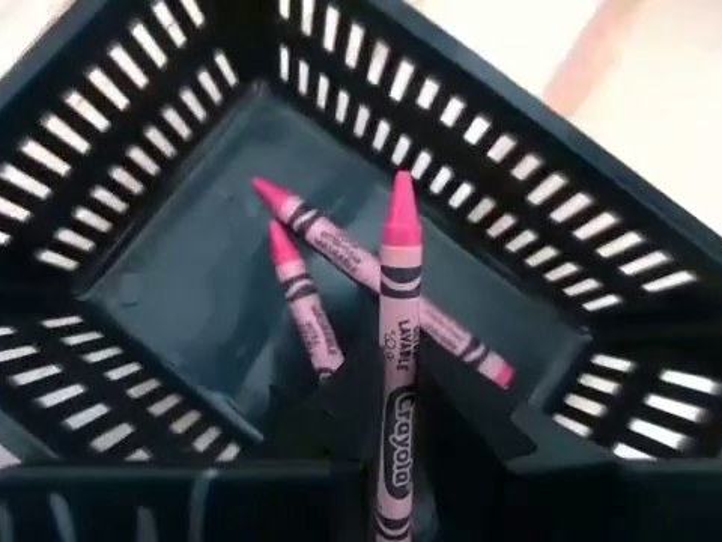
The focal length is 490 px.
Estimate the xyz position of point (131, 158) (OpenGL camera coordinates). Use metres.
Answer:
(-0.060, 0.029, -0.127)

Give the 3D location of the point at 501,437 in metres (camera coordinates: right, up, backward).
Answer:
(0.019, -0.022, -0.064)

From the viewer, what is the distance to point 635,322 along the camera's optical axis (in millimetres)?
126

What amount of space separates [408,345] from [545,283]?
5.7 cm

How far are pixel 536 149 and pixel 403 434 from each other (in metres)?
0.07

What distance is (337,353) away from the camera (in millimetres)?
134

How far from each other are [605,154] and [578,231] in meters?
0.02

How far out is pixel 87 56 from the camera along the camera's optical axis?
0.10 m

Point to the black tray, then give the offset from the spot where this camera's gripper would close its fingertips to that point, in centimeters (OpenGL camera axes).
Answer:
(106, 167), offset (-7.4, 4.5, -1.2)

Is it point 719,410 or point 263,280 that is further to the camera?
point 263,280

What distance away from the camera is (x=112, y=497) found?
3.5 centimetres

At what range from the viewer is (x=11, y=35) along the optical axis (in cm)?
14.9

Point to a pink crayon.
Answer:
(393, 362)

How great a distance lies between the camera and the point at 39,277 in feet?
0.40

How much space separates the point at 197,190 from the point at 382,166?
55 mm

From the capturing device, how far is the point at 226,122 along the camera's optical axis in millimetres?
145

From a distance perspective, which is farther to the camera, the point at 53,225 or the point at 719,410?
the point at 53,225

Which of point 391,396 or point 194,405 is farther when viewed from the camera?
point 194,405

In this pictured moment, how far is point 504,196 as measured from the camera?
121mm
